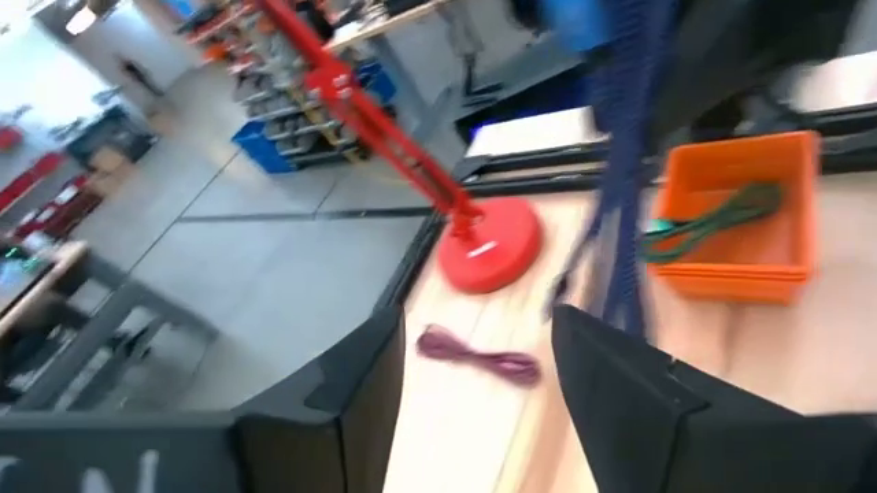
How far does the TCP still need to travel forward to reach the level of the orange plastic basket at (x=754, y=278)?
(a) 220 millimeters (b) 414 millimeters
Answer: a
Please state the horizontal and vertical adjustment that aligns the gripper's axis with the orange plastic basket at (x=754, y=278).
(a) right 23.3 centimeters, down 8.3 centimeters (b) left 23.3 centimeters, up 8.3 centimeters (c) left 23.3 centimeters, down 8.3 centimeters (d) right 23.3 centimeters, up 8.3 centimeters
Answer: a
